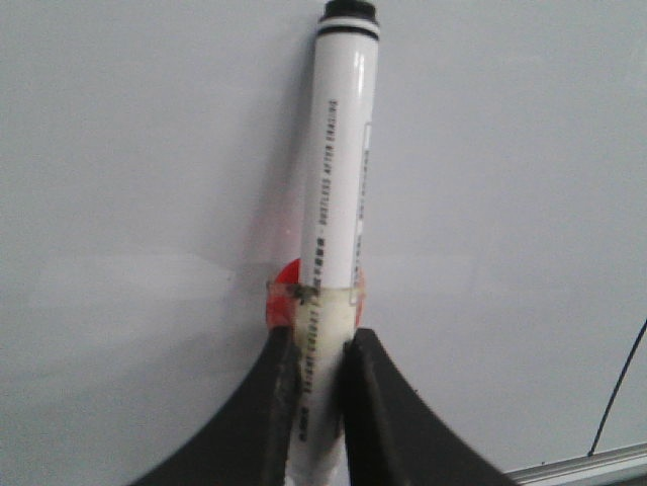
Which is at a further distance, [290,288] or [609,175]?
[609,175]

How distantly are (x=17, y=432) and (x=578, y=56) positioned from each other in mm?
205

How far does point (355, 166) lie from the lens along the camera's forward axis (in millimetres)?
115

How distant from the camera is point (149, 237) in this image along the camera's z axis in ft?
0.451

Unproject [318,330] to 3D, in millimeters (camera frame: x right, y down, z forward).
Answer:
(-1, 25, 116)

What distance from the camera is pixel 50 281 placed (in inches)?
5.30

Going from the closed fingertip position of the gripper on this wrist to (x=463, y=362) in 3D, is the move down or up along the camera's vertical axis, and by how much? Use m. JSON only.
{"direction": "down", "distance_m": 0.022}

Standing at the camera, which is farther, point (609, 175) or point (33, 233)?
point (609, 175)

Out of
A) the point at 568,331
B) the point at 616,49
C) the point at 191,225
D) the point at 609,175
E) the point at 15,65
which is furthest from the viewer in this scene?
the point at 568,331

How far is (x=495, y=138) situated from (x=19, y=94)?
0.437 feet

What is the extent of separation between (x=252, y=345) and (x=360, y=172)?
7.5 centimetres

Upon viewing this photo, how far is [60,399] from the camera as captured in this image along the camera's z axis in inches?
5.84

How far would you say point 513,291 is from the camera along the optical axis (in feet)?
0.625

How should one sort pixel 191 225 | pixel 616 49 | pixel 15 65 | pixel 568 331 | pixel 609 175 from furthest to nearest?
pixel 568 331 > pixel 609 175 > pixel 616 49 > pixel 191 225 > pixel 15 65

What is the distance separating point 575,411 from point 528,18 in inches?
7.06

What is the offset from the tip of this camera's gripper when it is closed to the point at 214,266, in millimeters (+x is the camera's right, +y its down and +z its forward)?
(-32, -20, 30)

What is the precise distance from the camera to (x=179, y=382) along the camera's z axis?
0.159 metres

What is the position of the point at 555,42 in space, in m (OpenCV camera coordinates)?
(0.071, -0.055, 0.154)

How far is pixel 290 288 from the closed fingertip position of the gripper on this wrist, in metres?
0.020

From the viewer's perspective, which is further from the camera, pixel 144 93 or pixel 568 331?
pixel 568 331

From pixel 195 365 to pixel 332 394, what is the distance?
60mm

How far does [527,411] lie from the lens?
222 millimetres

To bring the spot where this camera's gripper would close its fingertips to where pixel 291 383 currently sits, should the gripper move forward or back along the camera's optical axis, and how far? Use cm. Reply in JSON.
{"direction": "back", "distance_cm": 2.2}

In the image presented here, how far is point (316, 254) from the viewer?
4.56 inches

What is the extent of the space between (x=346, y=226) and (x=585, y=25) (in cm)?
10.7

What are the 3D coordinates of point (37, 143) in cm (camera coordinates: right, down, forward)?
(-6.9, -1.9, 12.1)

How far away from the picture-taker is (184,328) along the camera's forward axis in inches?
5.96
